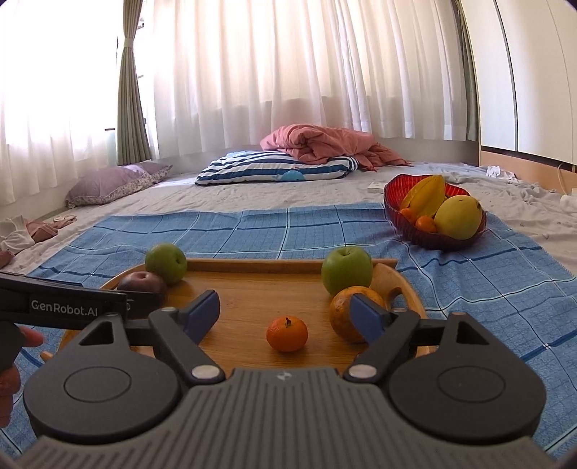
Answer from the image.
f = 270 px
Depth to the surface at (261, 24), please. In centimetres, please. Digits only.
131.2
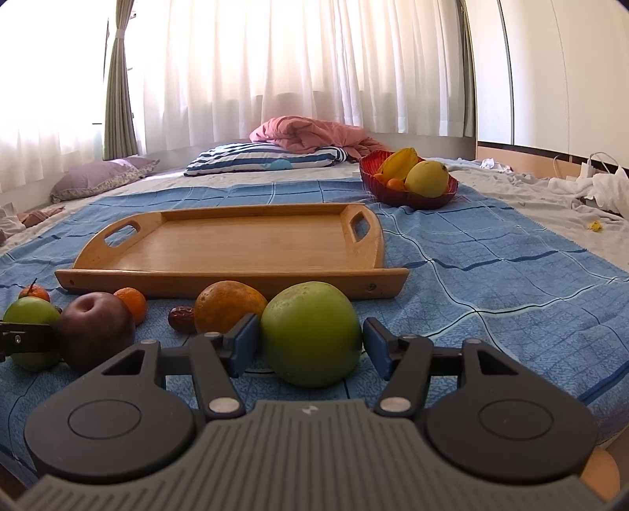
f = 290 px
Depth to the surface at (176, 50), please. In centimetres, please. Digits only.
138.1
